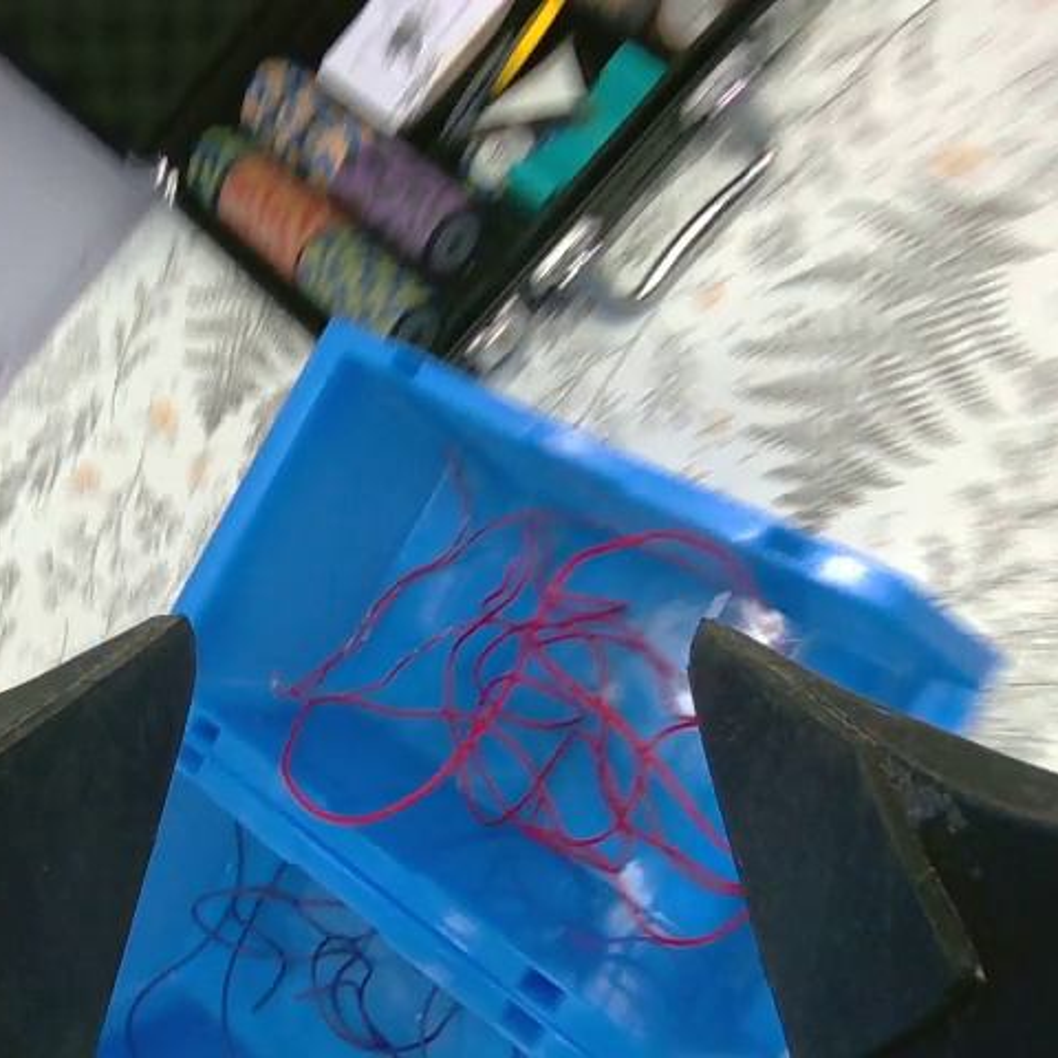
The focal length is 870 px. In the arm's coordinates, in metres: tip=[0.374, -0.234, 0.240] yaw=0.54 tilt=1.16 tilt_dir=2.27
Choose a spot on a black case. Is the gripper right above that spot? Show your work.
Black case: at (146, 71)
Where the gripper would land: (637, 712)
Error right in the picture ≈ -0.220 m
Error up in the picture ≈ 0.318 m
Picture right, in the arm's axes = (cos(yaw), sin(yaw)) = (cos(0.54), sin(0.54)) = (0.858, 0.514)
Picture up, in the arm's axes = (-sin(yaw), cos(yaw)) = (-0.514, 0.858)
Move = error right × picture right + error up × picture up = -0.220 × (0.858, 0.514) + 0.318 × (-0.514, 0.858) = (-0.352, 0.160) m
New position = tip + move = (0.374, -0.234) + (-0.352, 0.160) = (0.022, -0.074) m
Length of the move = √((-0.352)² + 0.160²) = 0.387 m
Lined up (within 0.02 m)? 0.387 ≥ 0.02, so no
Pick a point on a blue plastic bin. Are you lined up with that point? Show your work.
Blue plastic bin: at (347, 501)
Where the gripper would land: (637, 712)
Error right in the picture ≈ -0.101 m
Error up in the picture ≈ 0.080 m
Picture right, in the arm's axes = (cos(yaw), sin(yaw)) = (cos(0.54), sin(0.54)) = (0.858, 0.514)
Picture up, in the arm's axes = (-sin(yaw), cos(yaw)) = (-0.514, 0.858)
Move = error right × picture right + error up × picture up = -0.101 × (0.858, 0.514) + 0.080 × (-0.514, 0.858) = (-0.128, 0.017) m
New position = tip + move = (0.374, -0.234) + (-0.128, 0.017) = (0.246, -0.217) m
Length of the move = √((-0.128)² + 0.017²) = 0.129 m
Lined up (within 0.02 m)? 0.129 ≥ 0.02, so no
